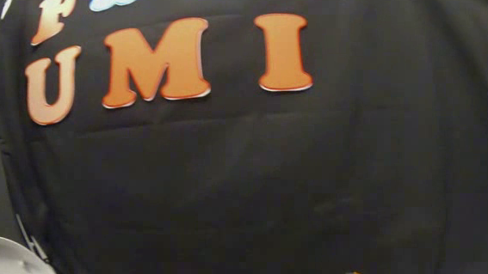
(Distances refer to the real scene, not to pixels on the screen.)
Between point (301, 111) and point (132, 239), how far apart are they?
0.829 meters

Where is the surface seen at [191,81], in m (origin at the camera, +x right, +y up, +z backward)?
(-0.181, 0.218, -0.941)

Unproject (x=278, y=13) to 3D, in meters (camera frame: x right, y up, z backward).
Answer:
(0.114, 0.540, -0.963)

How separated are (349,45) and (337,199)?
653mm

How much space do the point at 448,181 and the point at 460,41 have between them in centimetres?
63.8

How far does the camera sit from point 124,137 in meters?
0.943

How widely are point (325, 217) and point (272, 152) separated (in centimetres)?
31.9

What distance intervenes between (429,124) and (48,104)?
151.0cm

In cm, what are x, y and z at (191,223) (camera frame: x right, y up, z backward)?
(-18.9, -34.0, -92.6)

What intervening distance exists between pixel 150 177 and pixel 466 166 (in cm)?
115.3

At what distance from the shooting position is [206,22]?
0.954m

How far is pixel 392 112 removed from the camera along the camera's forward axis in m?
0.917

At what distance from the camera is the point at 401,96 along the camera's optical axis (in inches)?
36.04

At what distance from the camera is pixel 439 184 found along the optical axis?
2.820ft

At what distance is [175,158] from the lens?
93.2 cm

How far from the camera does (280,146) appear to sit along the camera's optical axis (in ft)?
3.046

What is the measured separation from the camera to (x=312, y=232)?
2.968 feet

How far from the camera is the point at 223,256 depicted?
3.009 feet
